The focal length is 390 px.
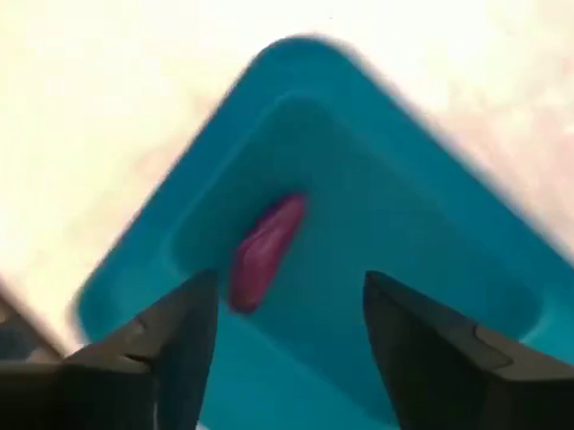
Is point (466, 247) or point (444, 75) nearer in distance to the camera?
point (444, 75)

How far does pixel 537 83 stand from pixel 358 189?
0.084 meters

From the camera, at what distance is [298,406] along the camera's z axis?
21.3 centimetres

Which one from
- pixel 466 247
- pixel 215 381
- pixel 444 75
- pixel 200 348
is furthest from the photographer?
pixel 215 381

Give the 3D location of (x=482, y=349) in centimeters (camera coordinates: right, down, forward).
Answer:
(3.2, 2.2, 6.6)

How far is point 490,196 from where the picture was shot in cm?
18.0

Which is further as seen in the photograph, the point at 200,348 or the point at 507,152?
the point at 507,152

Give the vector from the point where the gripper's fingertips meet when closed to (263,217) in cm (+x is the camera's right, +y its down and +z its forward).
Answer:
(-1.3, -1.8, 7.0)

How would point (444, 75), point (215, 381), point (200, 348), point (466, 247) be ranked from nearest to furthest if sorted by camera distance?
1. point (200, 348)
2. point (444, 75)
3. point (466, 247)
4. point (215, 381)

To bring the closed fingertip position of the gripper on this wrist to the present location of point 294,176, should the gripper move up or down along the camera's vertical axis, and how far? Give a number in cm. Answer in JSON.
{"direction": "up", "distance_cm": 3.7}

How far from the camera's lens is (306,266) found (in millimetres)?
191

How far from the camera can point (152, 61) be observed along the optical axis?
0.166 meters

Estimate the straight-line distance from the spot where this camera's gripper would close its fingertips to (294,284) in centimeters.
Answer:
8.5

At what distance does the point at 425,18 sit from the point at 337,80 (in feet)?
0.135

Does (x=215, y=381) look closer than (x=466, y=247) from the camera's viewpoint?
No

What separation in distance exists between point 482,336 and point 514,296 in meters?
0.145

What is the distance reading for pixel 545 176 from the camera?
0.584 feet

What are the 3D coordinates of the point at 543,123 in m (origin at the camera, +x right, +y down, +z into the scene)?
(0.108, -0.039, 0.172)

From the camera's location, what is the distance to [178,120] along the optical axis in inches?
6.79

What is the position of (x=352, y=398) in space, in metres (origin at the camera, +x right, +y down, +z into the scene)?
(0.035, 0.099, 0.211)

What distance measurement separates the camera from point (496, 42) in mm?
163

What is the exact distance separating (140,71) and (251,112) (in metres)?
0.053

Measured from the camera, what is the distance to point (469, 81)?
16.7 centimetres

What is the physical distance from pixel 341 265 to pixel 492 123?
3.55 inches

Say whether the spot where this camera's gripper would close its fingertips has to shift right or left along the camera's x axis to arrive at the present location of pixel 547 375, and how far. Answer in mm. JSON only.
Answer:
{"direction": "right", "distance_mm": 35}

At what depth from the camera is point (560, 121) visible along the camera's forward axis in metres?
0.172

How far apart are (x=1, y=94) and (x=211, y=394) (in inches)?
7.32
